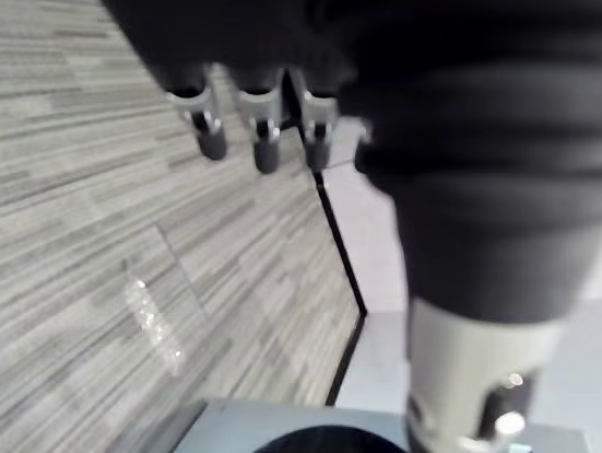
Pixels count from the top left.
Taking depth into account, what's the distance between the point at (x=279, y=266) and the point at (x=155, y=414)? A rough figure will do. Tell me briefly.
Roughly 26 inches in a straight line.
I'm trying to tell which is farther from the camera, the point at (x=334, y=64) or the point at (x=279, y=266). Tell me briefly.
The point at (x=279, y=266) is deeper.
Can you tell how far the point at (x=155, y=414) is from the camera? A rough figure will do. Tell me briefly.
28 inches, roughly.
Hey, which is nearer the camera, the point at (x=187, y=376) or the point at (x=280, y=46)? Tell me briefly.
The point at (x=280, y=46), it seems.
Compared with the point at (x=244, y=294), is the point at (x=98, y=102) farther from the camera?
No.
How far is the point at (x=187, y=376) away from the point at (x=244, y=294)? A rough figure will do. Tell me briefly.
It's about 12 inches.
how far away is the point at (x=334, y=64) from the point at (x=98, y=102)
A rough figure will do. Tell me briefly.
They're about 34 inches apart.
